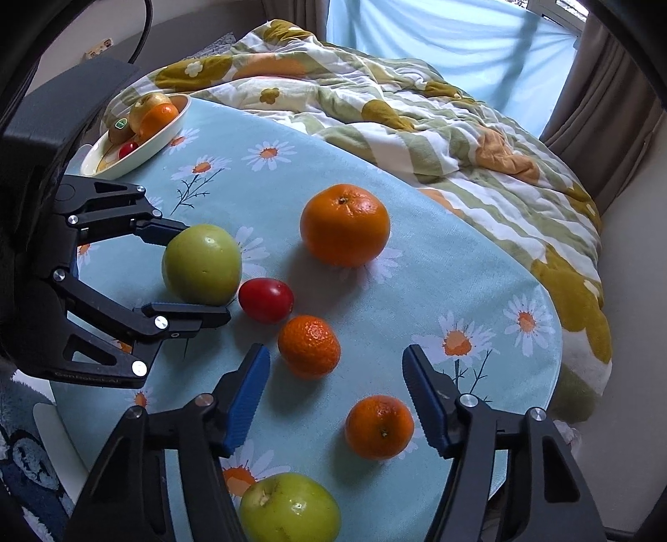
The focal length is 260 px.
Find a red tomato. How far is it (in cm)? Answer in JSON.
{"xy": [266, 300], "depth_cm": 14.2}
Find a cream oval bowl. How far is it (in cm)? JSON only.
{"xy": [164, 136], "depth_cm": 22.2}
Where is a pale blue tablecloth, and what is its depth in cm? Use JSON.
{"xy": [316, 166], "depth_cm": 22.6}
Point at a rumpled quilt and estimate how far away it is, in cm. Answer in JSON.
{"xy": [417, 120], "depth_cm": 61.9}
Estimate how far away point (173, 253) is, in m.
0.128
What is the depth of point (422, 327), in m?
0.164
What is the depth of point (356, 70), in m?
0.646
